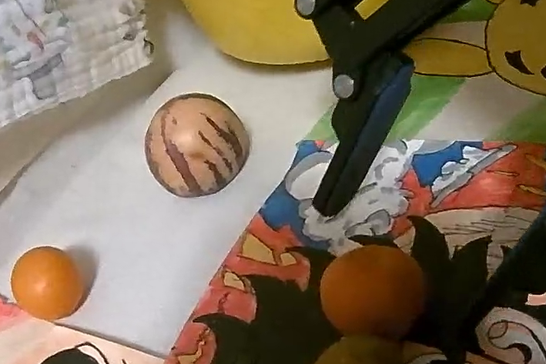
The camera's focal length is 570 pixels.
- Edge to edge, how wide is the striped round fruit near (x=198, y=146)? Answer in centimetres. Round it.
- Around 5 cm, I'd say.
- Depth reading at the striped round fruit near (x=198, y=146)? Answer in centimetres. Round it.
- Depth: 25 cm.
